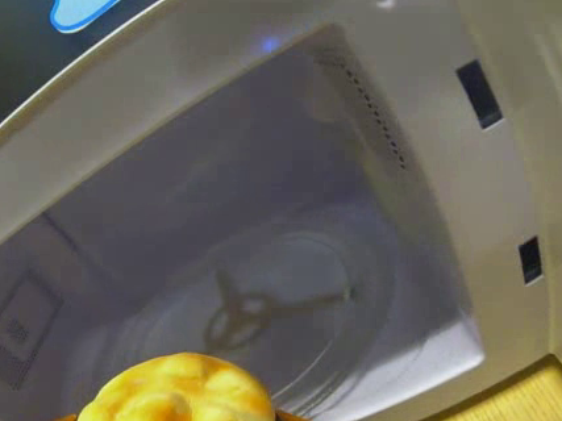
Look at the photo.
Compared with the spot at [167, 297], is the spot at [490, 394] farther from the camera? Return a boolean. false
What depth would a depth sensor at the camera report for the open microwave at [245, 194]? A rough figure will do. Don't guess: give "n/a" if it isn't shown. 363 millimetres
